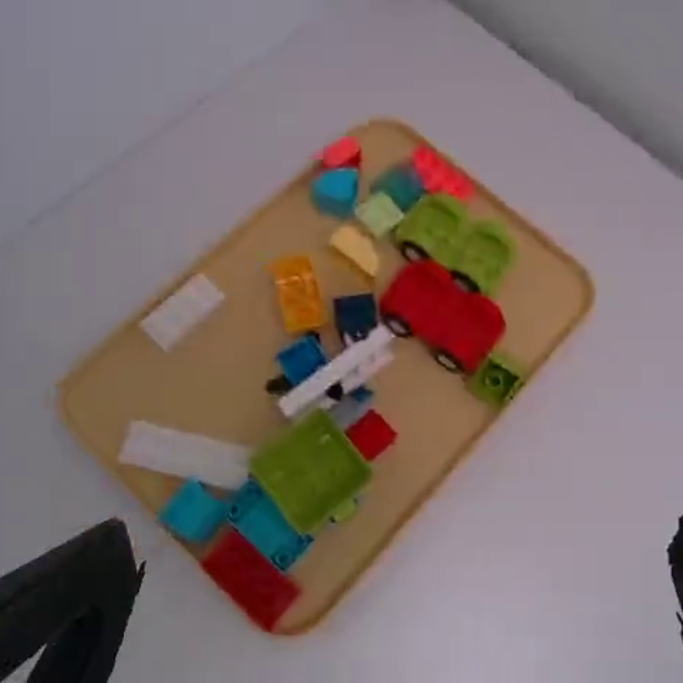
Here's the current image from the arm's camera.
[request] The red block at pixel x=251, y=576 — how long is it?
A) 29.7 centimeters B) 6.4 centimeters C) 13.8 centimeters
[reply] B
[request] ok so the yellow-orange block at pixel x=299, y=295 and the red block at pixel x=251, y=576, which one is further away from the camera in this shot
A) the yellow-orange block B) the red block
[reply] A
